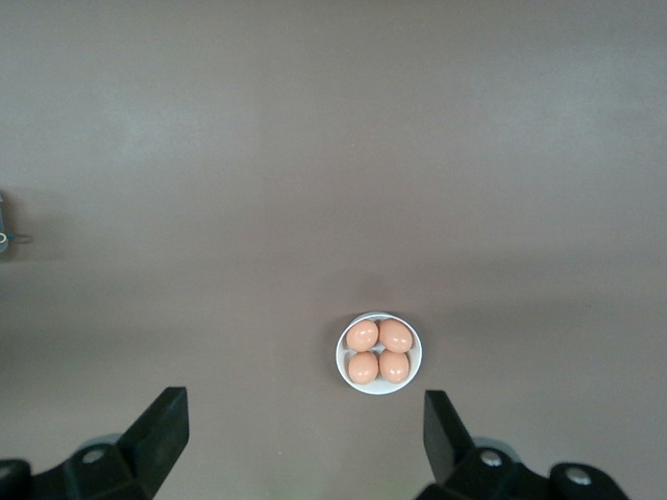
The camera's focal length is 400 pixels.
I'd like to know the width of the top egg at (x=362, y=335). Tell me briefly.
Best guess: 5 centimeters.

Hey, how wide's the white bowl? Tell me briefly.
About 12 centimeters, judging by the image.

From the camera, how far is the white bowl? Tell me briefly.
Around 56 centimeters.

